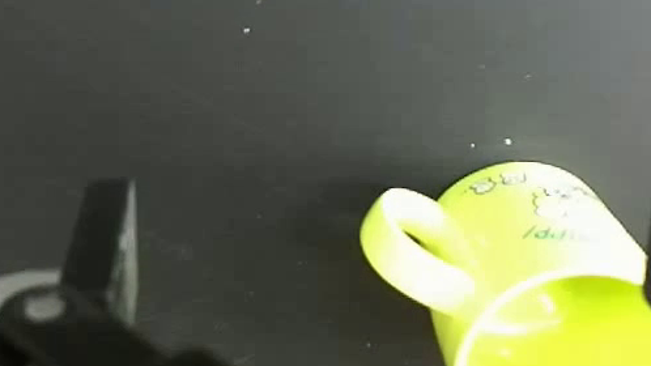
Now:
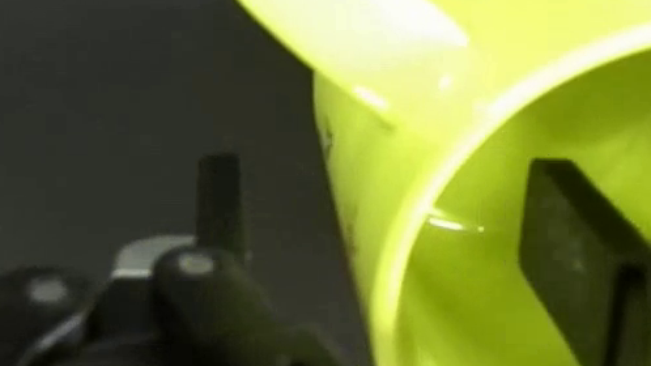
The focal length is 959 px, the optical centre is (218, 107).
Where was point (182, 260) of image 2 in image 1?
on the gripper
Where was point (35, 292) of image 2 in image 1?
on the gripper
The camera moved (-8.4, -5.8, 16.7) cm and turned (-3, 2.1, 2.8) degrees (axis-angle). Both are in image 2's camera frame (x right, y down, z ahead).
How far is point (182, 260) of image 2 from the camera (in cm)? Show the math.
In image 1: it moves with the camera, so can't triangulate
Estimated depth ≈ 12.4 cm
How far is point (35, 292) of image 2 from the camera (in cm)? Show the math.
In image 1: it moves with the camera, so can't triangulate
Estimated depth ≈ 11.5 cm
